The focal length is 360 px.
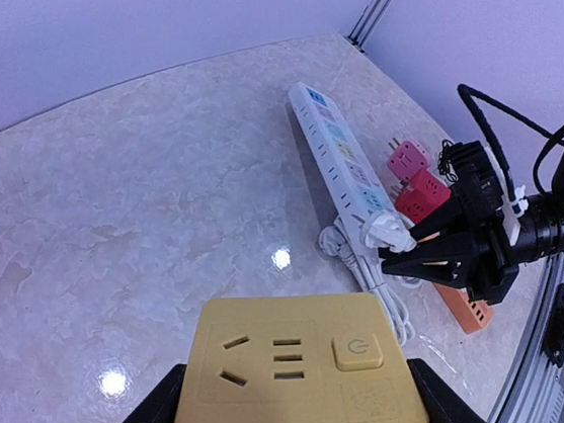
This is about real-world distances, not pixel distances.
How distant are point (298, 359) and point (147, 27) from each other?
470mm

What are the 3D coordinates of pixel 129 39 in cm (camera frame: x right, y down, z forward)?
(-20.6, -22.7, 41.0)

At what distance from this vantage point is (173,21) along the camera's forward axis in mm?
437

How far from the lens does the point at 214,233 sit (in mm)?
396

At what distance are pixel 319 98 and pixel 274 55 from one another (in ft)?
0.616

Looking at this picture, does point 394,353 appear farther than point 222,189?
No

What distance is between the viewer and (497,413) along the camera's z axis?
1.292 feet

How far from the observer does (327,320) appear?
0.101 meters

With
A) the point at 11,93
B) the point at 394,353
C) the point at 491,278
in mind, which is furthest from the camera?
the point at 11,93

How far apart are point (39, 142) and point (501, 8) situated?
835 millimetres

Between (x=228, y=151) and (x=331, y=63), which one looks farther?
(x=331, y=63)

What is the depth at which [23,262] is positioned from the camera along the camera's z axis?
0.975 feet

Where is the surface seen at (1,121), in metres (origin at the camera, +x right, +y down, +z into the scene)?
(-0.356, -0.110, 0.346)

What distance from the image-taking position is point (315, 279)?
0.412 metres

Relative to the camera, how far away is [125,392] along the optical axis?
27.9 centimetres

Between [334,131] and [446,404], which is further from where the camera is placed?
[334,131]

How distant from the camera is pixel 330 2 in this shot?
64.6 centimetres

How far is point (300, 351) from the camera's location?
0.292 feet

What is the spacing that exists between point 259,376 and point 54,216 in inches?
13.86

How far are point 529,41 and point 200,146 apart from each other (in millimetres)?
657

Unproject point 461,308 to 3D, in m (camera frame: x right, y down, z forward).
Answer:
(0.248, 0.136, 0.444)

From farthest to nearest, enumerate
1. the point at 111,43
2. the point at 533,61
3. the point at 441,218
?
1. the point at 533,61
2. the point at 111,43
3. the point at 441,218

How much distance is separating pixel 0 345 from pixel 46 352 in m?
0.050
